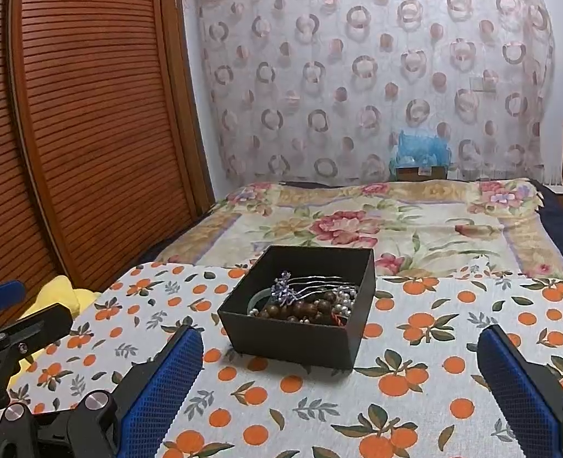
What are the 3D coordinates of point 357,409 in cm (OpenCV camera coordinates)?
(5.8, 14.9, 24.7)

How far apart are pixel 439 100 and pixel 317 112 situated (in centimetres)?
78.0

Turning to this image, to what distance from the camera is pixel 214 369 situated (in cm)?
32.3

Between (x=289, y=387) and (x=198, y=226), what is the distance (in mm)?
1107

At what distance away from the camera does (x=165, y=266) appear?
1.782ft

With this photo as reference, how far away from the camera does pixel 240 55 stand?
2.088m

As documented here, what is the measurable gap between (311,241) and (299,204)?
368 mm

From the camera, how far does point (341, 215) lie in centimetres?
129.3

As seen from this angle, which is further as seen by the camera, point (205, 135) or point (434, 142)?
point (205, 135)

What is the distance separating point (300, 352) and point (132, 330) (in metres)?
0.243

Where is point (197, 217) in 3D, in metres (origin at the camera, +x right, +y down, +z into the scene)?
(-0.394, -0.055, 1.548)

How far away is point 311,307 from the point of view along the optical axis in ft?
1.109

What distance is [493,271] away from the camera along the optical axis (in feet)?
2.526

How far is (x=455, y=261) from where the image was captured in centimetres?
85.5

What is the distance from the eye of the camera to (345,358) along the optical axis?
0.280 m

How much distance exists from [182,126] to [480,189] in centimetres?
132.3

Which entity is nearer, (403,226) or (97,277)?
(97,277)

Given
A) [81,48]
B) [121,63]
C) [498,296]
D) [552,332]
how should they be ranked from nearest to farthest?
[552,332] < [498,296] < [81,48] < [121,63]

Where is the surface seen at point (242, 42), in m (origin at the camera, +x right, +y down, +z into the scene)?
(-0.309, -1.249, 2.044)

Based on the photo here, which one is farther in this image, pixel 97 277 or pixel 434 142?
pixel 434 142

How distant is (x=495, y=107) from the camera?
1651 millimetres

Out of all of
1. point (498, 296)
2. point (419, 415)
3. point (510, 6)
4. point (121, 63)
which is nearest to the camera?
point (419, 415)

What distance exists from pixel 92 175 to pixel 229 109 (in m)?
1.480
